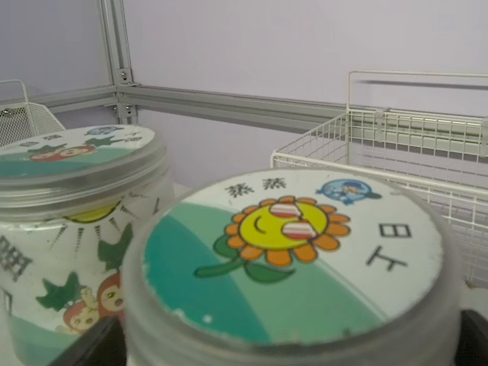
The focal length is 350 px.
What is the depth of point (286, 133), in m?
0.488
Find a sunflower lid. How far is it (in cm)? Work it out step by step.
Position in the image: (288, 255)
Edges: (143, 260), (442, 255)
Apparent size = √((442 − 143)² + (260 − 255)²) = 299 px
True size ≈ 7.0 cm
Distance = focal length × true size ÷ apparent size = 350 × 7.0 ÷ 299 = 8.2 cm
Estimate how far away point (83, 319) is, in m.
0.149
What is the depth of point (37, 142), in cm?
17.7
